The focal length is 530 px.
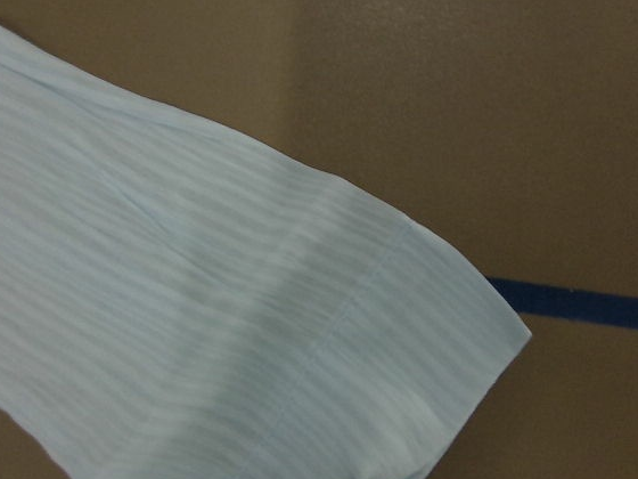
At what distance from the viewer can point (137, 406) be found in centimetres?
17.8

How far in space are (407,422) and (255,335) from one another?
0.06 meters

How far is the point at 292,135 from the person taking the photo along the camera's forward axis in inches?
6.89

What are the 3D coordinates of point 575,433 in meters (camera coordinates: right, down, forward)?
(0.083, 0.063, 0.171)

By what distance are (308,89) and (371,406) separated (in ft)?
0.35

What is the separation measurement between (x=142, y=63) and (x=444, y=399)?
0.15m

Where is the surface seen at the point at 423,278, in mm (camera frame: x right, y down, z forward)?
(34, 13, 170)

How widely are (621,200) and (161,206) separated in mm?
150

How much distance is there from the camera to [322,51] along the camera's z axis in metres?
0.17

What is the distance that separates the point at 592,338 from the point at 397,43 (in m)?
0.11

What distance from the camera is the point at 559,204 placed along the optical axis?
170 millimetres

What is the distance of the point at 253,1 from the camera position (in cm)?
17.5

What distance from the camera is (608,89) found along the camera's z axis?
168 mm

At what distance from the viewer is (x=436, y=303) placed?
170 mm

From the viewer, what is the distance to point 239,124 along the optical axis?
0.18m

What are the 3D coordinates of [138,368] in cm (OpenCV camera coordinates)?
(-6.1, 4.4, 17.8)

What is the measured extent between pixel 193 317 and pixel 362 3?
4.64 inches

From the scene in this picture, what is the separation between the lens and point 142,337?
0.18 meters
